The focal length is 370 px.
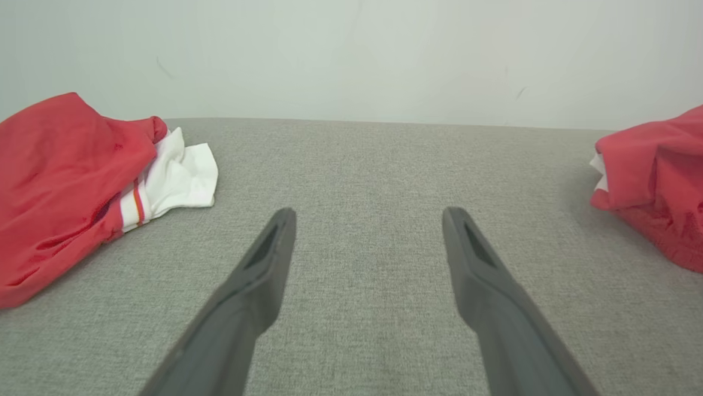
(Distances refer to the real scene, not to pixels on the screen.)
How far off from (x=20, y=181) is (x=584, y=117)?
2.469ft

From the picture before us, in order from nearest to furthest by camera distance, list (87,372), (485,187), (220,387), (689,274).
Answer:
(220,387), (87,372), (689,274), (485,187)

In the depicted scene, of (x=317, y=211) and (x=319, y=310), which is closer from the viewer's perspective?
(x=319, y=310)

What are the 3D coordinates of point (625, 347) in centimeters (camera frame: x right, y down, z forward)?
(15.2, 8.3, 18.7)

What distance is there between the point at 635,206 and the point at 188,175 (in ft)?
1.115

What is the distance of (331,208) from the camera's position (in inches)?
11.11

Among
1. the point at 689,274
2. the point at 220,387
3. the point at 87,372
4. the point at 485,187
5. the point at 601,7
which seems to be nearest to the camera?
the point at 220,387

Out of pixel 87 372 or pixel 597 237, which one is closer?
pixel 87 372

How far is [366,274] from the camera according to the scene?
22.9 centimetres

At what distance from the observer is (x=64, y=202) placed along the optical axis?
25.4 cm

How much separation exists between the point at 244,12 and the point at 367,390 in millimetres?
565

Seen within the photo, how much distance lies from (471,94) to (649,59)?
0.967ft

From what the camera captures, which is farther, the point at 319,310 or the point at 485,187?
the point at 485,187

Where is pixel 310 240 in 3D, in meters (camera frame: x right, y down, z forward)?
(-0.028, 0.030, 0.254)

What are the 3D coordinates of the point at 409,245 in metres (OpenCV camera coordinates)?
(0.040, 0.033, 0.247)

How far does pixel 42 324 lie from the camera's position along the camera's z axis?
0.669 ft

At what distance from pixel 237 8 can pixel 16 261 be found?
465mm

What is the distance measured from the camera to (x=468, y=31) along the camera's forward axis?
22.00 inches

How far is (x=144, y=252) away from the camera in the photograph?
0.813 ft

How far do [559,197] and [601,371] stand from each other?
0.155 metres

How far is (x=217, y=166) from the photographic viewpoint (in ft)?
1.131

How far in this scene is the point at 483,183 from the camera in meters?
0.312

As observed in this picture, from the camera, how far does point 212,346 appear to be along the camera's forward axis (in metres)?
0.066
